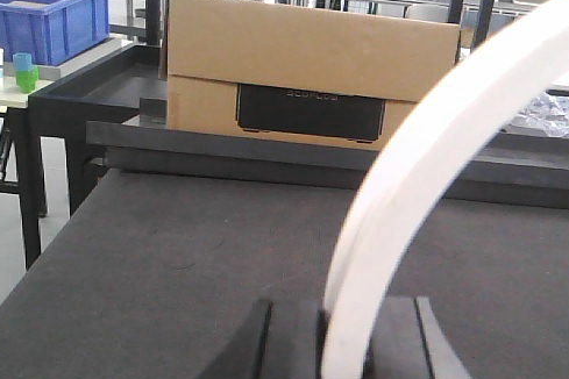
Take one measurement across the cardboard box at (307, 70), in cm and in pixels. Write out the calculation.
True size ≈ 20.7 cm
Endpoints: (299, 142), (314, 9)
Size in pixels = √((314 - 299)² + (142 - 9)²) = 134 px
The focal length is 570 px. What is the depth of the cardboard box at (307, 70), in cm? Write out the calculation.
Depth = focal length × true size / size in pixels = 570 × 20.7 / 134 = 88.1 cm
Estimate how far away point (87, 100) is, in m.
1.249
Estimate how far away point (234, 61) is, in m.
0.872
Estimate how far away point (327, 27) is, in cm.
86.8
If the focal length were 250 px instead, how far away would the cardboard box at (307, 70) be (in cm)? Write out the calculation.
Depth = focal length × true size / size in pixels = 250 × 20.7 / 134 = 38.6 cm
